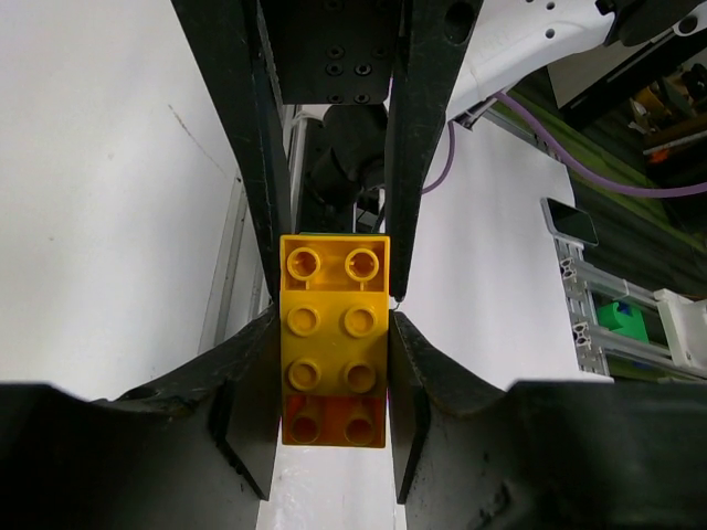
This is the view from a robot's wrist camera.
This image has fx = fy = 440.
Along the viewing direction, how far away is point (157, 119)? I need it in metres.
0.451

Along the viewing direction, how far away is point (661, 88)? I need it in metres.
3.890

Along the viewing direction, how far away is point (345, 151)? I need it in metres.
0.427

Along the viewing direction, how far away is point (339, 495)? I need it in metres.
0.399

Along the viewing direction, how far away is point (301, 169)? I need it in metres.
0.521

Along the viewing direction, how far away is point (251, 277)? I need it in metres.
0.448

